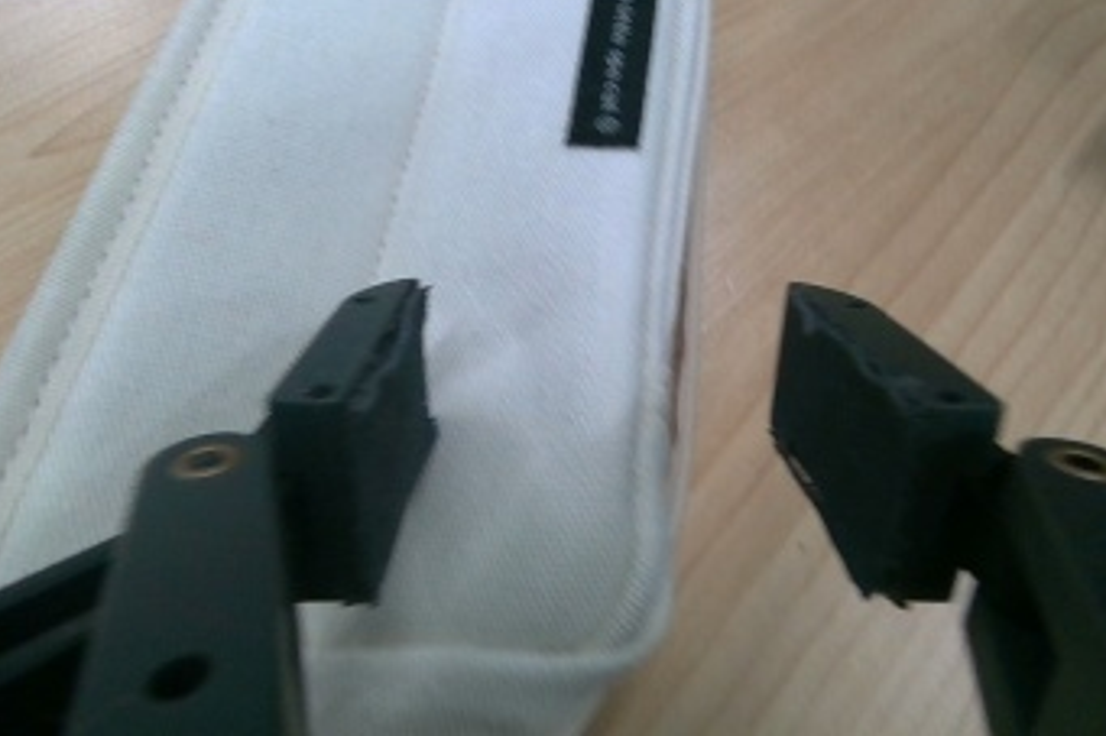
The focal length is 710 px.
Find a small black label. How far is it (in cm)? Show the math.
Pixel: (611, 66)
Endpoints: (581, 60), (645, 68)
Apparent size = √((645 - 581)² + (68 - 60)²) = 64 px
Actual size ≈ 1.7 cm
Depth = focal length × actual size / apparent size = 710 × 1.7 / 64 = 18.9 cm
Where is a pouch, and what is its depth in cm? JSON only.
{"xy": [491, 283], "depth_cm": 15.3}
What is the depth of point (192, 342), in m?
0.145
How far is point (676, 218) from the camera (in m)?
0.161
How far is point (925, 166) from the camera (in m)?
0.194
